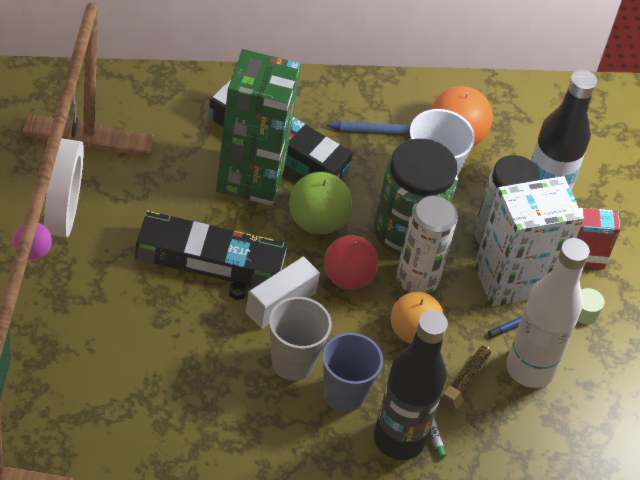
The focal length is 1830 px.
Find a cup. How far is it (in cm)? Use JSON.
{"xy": [350, 370], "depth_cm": 209.9}
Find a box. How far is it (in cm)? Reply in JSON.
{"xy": [208, 249], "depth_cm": 215.7}
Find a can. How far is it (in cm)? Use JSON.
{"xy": [426, 244], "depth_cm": 211.2}
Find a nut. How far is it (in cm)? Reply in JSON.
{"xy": [236, 294], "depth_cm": 215.3}
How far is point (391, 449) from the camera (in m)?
2.042
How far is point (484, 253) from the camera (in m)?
2.191
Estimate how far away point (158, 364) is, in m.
2.094
